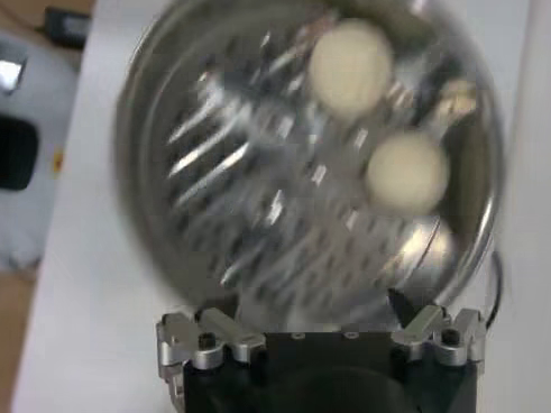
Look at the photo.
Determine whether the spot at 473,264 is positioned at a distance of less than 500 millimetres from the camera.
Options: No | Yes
Yes
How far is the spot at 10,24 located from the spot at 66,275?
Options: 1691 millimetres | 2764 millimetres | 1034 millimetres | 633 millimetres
1034 millimetres
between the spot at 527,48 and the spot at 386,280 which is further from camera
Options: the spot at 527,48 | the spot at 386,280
the spot at 527,48
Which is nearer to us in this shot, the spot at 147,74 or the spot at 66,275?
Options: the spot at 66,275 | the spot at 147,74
the spot at 147,74
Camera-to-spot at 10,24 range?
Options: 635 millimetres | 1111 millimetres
1111 millimetres
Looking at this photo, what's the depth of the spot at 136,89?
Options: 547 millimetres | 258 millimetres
258 millimetres
